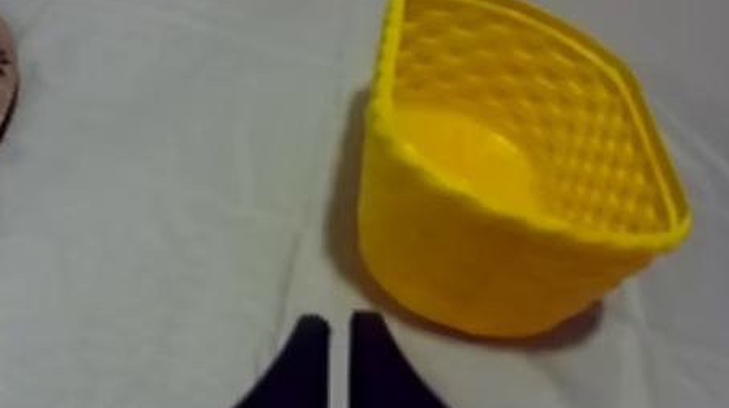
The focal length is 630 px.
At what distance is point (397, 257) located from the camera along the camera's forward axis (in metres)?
0.30

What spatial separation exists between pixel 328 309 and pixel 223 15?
10.65 inches

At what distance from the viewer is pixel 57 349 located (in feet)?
0.84

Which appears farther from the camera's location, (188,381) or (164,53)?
(164,53)

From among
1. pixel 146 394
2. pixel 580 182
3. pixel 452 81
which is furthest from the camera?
pixel 452 81

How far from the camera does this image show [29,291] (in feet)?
0.88

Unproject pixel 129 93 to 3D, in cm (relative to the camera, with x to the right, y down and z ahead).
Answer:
(-15.3, -7.1, 38.2)

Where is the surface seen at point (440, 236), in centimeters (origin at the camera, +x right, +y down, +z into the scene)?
(3.4, 1.5, 27.6)

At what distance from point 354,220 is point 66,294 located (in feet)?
0.56

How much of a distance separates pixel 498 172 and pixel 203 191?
208mm

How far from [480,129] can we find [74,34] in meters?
0.31

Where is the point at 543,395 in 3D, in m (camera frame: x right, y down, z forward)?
(0.098, 0.106, 0.323)

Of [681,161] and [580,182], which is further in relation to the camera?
[681,161]

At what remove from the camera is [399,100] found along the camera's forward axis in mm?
444

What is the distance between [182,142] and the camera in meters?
0.37

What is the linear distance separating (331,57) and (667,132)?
0.34m

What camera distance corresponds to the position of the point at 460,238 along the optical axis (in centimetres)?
27.2

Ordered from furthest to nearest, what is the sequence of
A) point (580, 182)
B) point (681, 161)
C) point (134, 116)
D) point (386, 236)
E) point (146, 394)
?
1. point (681, 161)
2. point (580, 182)
3. point (134, 116)
4. point (386, 236)
5. point (146, 394)

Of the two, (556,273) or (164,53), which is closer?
(556,273)

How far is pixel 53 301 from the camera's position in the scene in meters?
0.27

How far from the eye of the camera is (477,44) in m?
0.43

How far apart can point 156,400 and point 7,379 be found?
70 millimetres

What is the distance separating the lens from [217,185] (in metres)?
0.35
